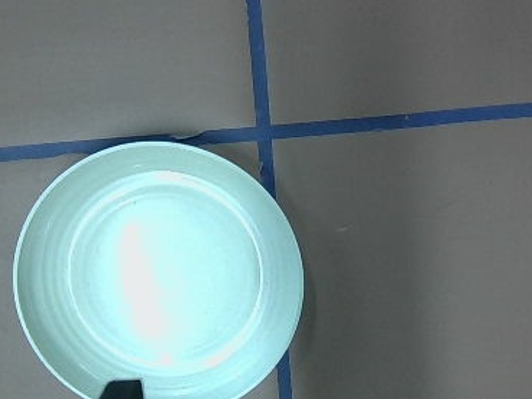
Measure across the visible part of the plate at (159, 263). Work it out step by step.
Real span: about 19.8 cm
Opposite edges: (20, 240), (298, 317)
Apparent span = sqrt((298 - 20)^2 + (317 - 240)^2) = 288 px
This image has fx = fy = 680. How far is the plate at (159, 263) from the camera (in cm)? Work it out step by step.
Depth = focal length * real span / apparent span = 680 * 19.8 / 288 = 46.8 cm
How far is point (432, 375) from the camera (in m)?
0.518
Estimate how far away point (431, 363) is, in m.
0.516
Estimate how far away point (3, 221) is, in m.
0.476
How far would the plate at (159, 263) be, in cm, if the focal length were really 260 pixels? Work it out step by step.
Depth = focal length * real span / apparent span = 260 * 19.8 / 288 = 17.9 cm
